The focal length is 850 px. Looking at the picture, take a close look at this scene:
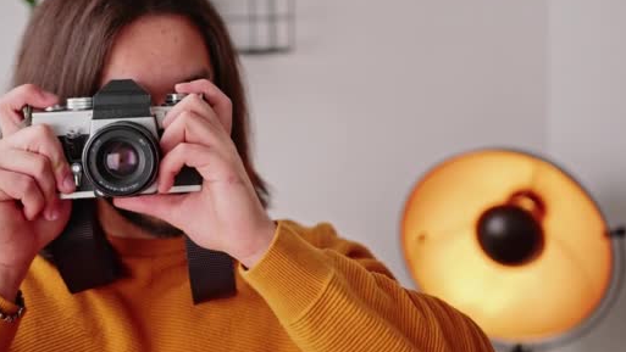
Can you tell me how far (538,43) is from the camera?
1.98 metres

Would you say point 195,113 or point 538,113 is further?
point 538,113

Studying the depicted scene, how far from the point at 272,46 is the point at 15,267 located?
3.30ft

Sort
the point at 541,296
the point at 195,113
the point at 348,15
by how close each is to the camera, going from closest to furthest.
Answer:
1. the point at 195,113
2. the point at 541,296
3. the point at 348,15

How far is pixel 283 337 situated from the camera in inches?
37.9

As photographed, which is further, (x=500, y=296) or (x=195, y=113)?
(x=500, y=296)

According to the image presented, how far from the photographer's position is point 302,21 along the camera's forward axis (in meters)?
1.77

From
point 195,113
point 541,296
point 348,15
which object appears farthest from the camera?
point 348,15

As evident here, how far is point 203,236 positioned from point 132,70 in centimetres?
21

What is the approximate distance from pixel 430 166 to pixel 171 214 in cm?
112

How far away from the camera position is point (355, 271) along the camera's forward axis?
0.86m

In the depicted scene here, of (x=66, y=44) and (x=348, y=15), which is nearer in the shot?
(x=66, y=44)

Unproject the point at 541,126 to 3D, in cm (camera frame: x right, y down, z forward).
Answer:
(54, -12, 201)

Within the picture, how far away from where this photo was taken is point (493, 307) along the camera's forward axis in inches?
59.0

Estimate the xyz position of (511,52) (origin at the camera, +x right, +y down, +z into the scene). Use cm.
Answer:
(46, -28, 196)

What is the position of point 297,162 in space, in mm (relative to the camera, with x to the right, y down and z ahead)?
(-34, -28, 1792)

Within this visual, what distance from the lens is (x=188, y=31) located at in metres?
0.98

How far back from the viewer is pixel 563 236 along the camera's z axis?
4.93ft

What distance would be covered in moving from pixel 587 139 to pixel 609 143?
0.08 metres

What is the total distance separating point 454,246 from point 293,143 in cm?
44

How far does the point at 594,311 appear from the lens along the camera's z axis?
4.92 feet

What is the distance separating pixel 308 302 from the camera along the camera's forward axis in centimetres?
80

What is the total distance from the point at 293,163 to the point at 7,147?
994 millimetres
